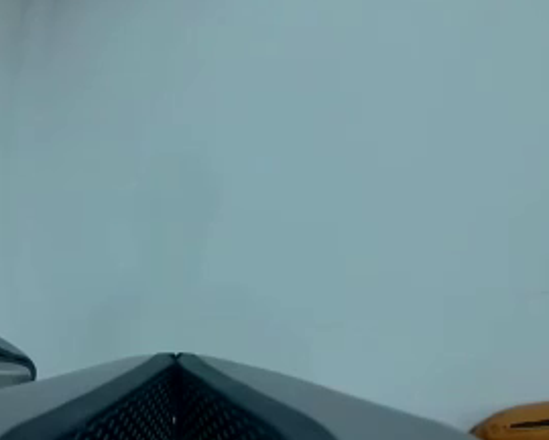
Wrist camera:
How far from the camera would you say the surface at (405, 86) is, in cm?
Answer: Looks like 73.0 centimeters.
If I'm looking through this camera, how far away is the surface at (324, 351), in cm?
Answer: Close to 74.5 centimeters.
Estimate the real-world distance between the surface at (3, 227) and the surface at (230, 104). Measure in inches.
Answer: The distance is about 39.1 inches.
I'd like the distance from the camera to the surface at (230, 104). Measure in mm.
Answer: It's 824 millimeters away.
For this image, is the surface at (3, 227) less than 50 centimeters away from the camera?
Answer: no
